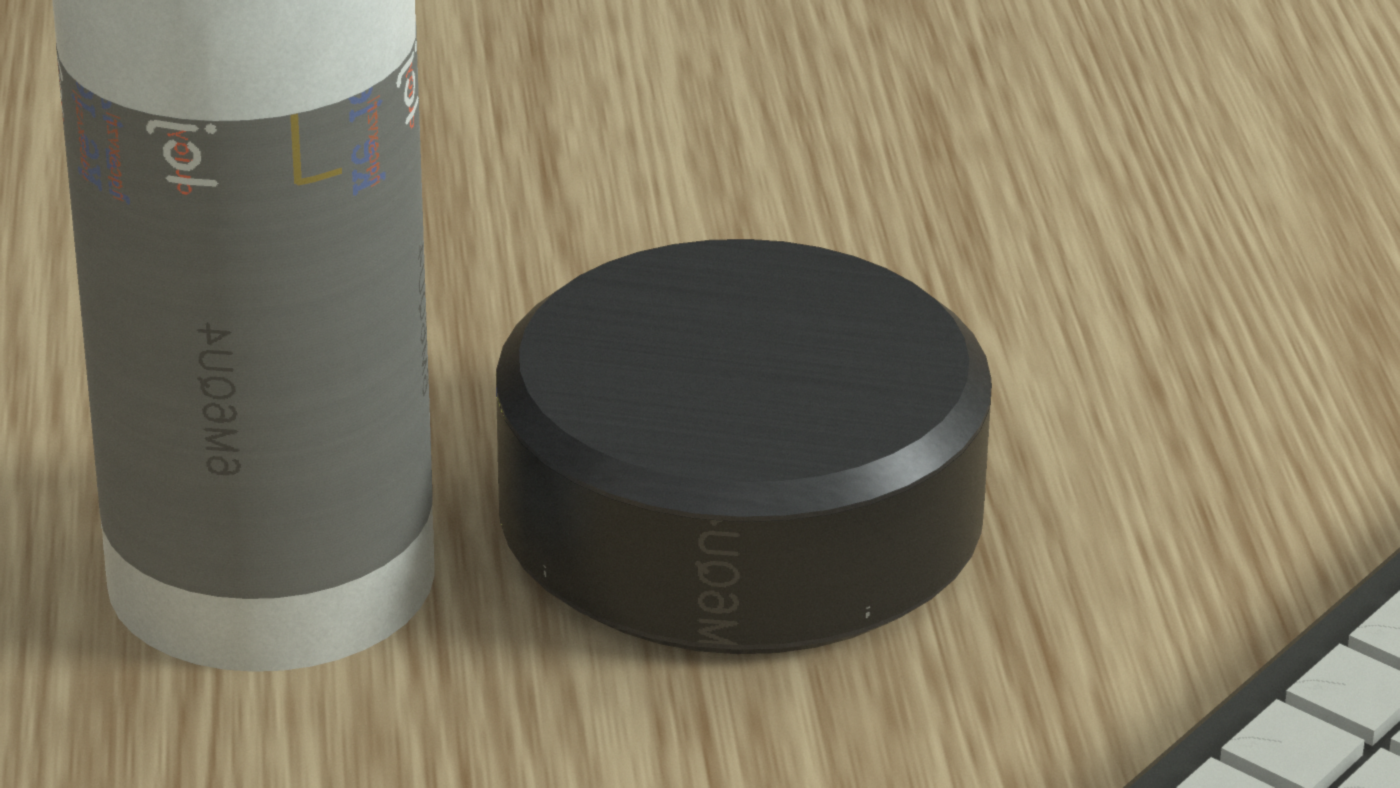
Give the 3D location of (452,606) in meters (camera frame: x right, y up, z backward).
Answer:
(-0.042, -0.036, -0.644)

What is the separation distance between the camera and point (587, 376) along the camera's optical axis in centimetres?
64.0

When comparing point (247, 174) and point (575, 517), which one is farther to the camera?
point (575, 517)

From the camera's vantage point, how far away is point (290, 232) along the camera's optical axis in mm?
584

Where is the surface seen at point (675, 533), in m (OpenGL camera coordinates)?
(-0.004, -0.023, -0.617)

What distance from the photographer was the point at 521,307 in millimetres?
725

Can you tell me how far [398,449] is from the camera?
620 millimetres

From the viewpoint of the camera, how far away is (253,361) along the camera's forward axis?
0.59m

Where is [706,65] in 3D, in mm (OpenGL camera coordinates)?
(1, 70, -807)

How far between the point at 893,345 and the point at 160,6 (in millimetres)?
151

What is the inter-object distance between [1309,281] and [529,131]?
16.4cm

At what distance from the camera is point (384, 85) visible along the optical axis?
583 mm

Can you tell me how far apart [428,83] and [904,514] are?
21.5 cm

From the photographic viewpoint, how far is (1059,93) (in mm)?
798

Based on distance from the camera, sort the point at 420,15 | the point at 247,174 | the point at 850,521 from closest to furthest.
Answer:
1. the point at 247,174
2. the point at 850,521
3. the point at 420,15

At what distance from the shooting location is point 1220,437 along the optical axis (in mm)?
690

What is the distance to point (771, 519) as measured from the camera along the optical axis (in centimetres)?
61.4

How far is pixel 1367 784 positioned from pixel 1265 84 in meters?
0.26

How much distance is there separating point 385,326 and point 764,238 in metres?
0.16

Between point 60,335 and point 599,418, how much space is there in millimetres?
135

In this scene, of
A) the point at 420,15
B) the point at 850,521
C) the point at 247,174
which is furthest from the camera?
the point at 420,15
